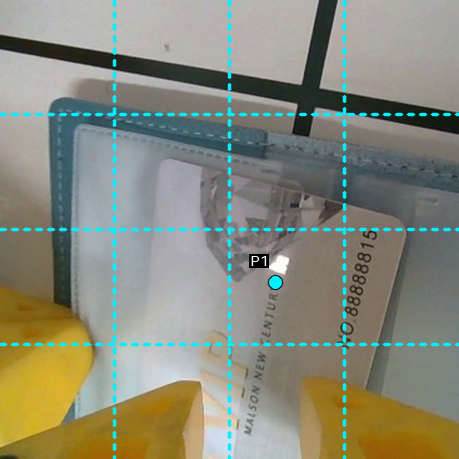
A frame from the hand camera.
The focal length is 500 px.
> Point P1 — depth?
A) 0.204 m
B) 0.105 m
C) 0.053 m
B) 0.105 m
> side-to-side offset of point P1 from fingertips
0.006 m right
